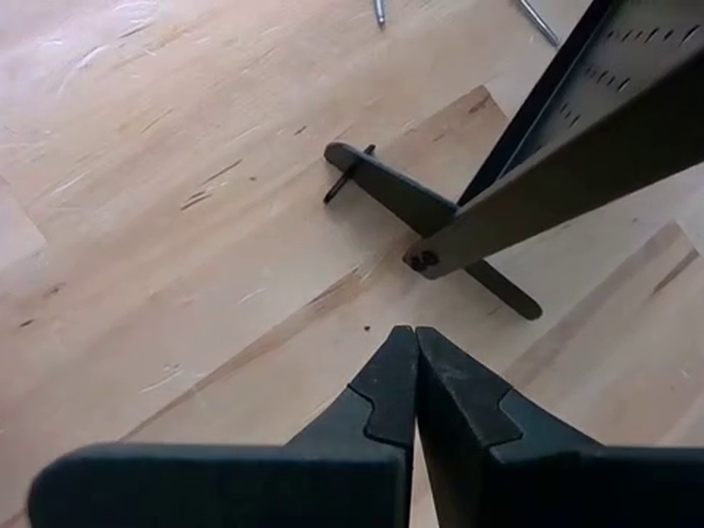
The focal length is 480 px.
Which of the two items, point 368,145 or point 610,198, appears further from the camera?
point 368,145

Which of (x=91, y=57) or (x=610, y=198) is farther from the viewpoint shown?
(x=91, y=57)

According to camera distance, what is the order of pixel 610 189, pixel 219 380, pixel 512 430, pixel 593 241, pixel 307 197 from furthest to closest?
pixel 593 241
pixel 307 197
pixel 219 380
pixel 610 189
pixel 512 430

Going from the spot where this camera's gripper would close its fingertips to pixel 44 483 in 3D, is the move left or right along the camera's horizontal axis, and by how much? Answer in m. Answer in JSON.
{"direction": "left", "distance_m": 0.039}

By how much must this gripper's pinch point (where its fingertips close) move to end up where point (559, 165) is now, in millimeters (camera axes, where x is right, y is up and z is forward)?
(31, 42, -4)

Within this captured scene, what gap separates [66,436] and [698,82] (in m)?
0.237

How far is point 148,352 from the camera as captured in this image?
0.212 m

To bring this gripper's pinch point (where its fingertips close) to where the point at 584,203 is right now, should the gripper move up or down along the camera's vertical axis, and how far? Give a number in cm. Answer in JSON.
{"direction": "up", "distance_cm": 3.4}

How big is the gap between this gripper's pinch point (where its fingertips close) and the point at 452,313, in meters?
0.137

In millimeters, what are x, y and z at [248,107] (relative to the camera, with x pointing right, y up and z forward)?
(-52, 78, 242)

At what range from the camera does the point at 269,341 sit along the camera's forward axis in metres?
0.222

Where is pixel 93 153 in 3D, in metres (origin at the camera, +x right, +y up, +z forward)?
(-0.119, 0.051, 0.224)

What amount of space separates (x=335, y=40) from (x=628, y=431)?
10.41 inches

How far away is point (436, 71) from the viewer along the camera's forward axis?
0.265m

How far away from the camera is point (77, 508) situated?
37 mm

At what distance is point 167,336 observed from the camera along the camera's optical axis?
0.215 metres

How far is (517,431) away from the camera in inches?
2.36

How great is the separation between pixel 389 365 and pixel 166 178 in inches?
7.19

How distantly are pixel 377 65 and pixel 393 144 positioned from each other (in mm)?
46

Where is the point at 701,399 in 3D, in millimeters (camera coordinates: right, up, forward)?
(200, -78, 259)

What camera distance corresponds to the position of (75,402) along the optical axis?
20.4 cm

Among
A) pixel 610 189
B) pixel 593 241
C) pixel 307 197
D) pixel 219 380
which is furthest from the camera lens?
pixel 593 241

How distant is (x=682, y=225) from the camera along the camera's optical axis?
278 millimetres

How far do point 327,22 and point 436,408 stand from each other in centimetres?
23.8

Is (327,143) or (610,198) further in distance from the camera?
(327,143)

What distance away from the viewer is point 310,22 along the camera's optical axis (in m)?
0.257

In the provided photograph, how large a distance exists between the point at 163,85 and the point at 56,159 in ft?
0.195
